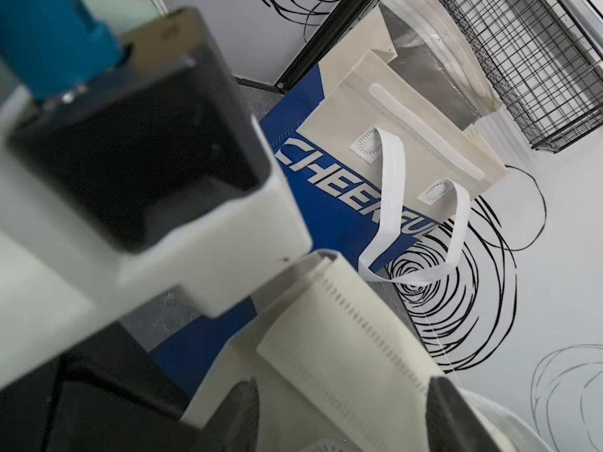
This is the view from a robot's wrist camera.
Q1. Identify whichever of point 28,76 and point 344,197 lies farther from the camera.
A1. Point 344,197.

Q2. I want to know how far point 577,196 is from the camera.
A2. Approx. 46.9 cm.

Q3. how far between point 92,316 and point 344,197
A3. Approx. 27.9 cm.

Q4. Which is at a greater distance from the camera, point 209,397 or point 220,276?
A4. Point 209,397.

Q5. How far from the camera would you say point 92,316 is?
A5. Approx. 6.9 cm.

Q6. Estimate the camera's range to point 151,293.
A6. Approx. 7.1 cm.

